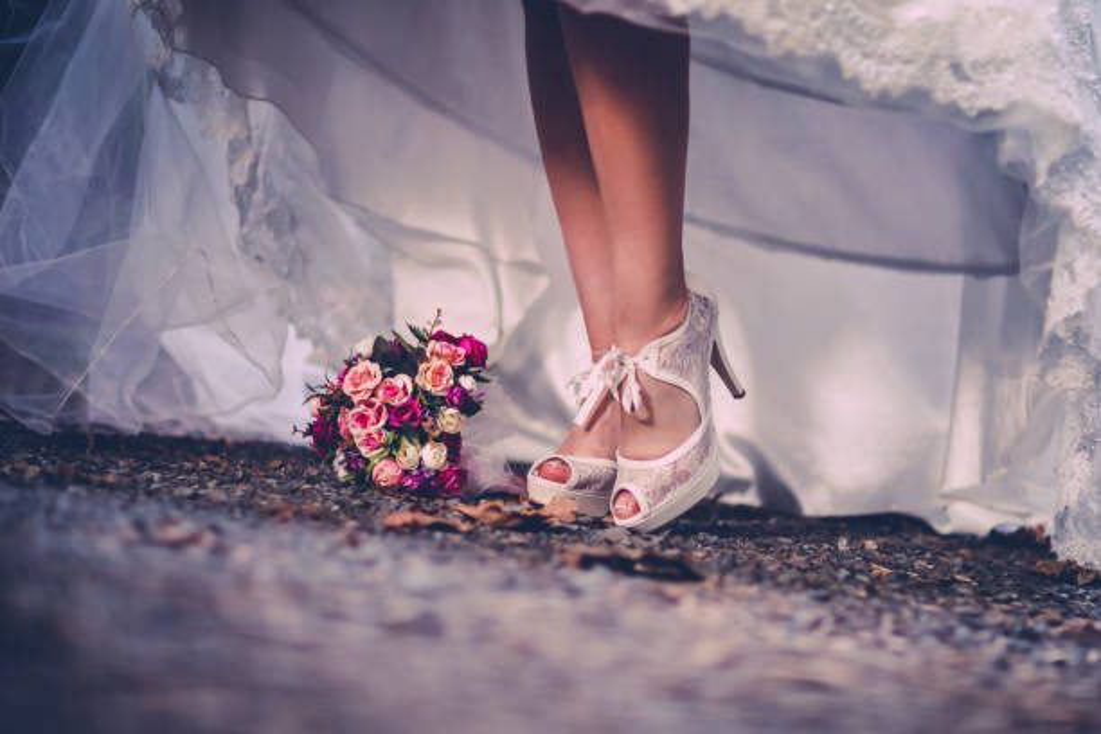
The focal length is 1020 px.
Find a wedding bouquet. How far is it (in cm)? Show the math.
Pixel: (400, 411)
Edges: (333, 468), (481, 342)
Apparent span = sqrt((481 - 333)**2 + (468 - 342)**2) = 194 px
Physical span ~ 16.8 cm
Distance from the camera = focal length * physical span / apparent span = 1020 * 16.8 / 194 = 88.3 cm
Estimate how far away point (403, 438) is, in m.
0.872
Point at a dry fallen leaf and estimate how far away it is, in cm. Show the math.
Pixel: (630, 562)
Edges: (562, 551), (702, 576)
Apparent span = sqrt((702 - 562)**2 + (576 - 551)**2) = 142 px
Physical span ~ 9.1 cm
Distance from the camera = focal length * physical span / apparent span = 1020 * 9.1 / 142 = 65.4 cm
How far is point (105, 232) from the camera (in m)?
0.958
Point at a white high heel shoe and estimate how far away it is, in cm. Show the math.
Pixel: (700, 447)
Edges: (652, 529), (700, 288)
Apparent span = sqrt((700 - 652)**2 + (529 - 288)**2) = 246 px
Physical span ~ 19.6 cm
Distance from the camera = focal length * physical span / apparent span = 1020 * 19.6 / 246 = 81.3 cm
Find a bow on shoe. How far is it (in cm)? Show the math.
Pixel: (608, 380)
Edges: (574, 416), (650, 358)
Apparent span = sqrt((650 - 574)**2 + (416 - 358)**2) = 96 px
Physical span ~ 7.7 cm
Distance from the camera = focal length * physical span / apparent span = 1020 * 7.7 / 96 = 81.8 cm
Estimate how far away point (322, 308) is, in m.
1.148
